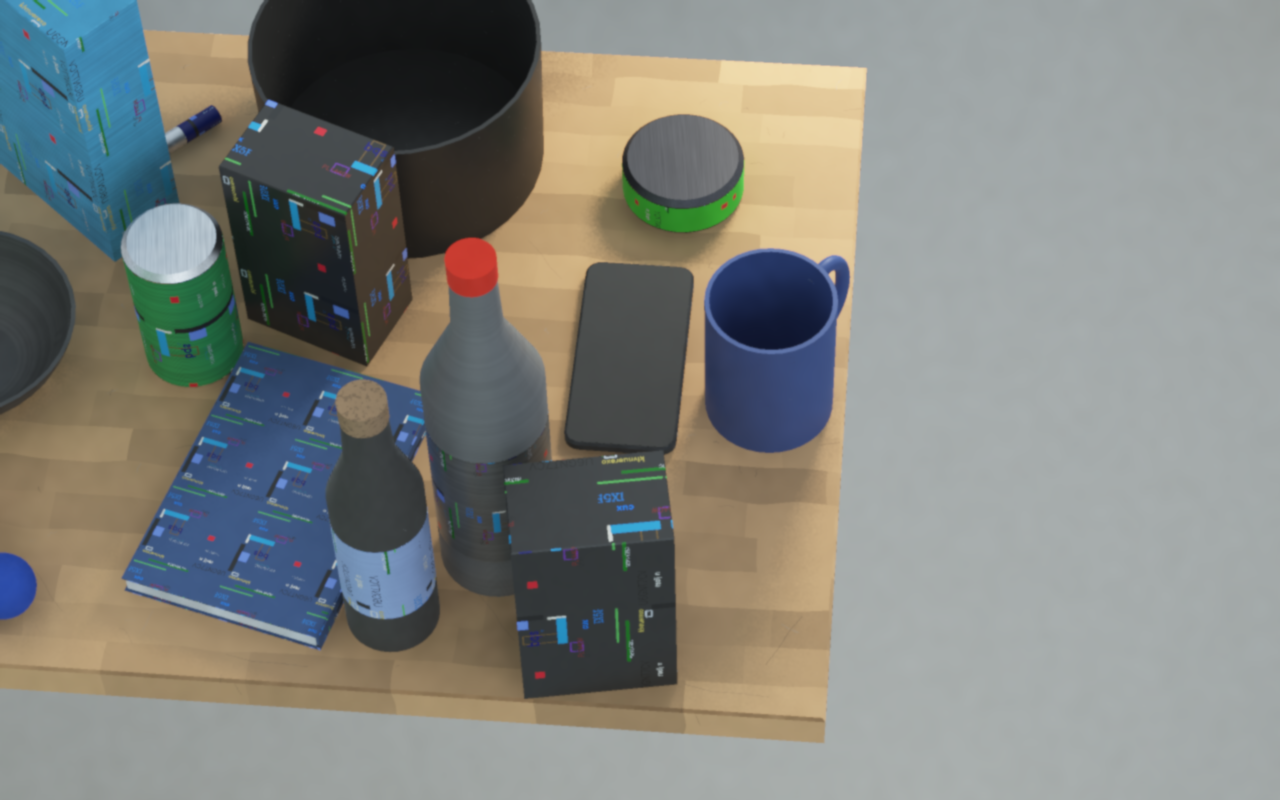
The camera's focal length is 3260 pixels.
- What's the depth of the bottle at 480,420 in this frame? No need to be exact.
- approx. 6ft
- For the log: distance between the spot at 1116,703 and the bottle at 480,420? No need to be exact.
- approx. 4ft
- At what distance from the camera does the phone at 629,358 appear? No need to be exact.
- approx. 7ft
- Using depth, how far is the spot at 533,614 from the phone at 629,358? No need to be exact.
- approx. 1ft
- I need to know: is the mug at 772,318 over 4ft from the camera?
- yes
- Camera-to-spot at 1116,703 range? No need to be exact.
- approx. 10ft
